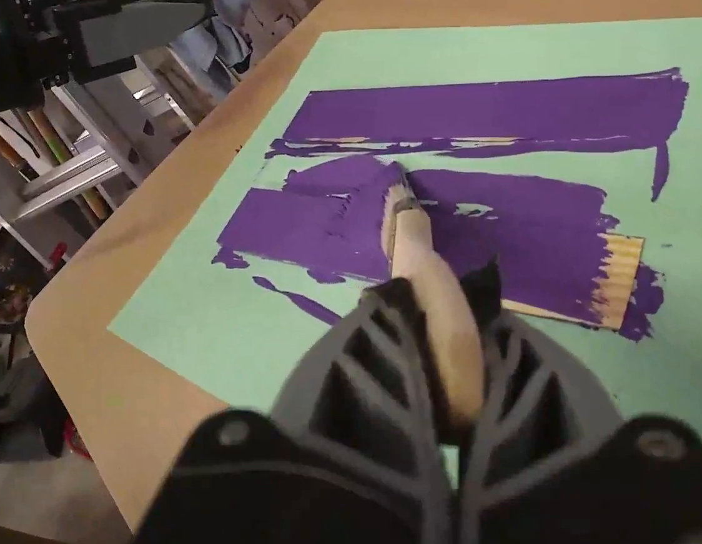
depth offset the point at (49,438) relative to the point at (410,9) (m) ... 1.23
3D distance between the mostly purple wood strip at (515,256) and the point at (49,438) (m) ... 1.63
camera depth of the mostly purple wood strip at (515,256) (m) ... 0.22
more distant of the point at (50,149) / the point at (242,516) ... point at (50,149)
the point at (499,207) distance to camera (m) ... 0.24
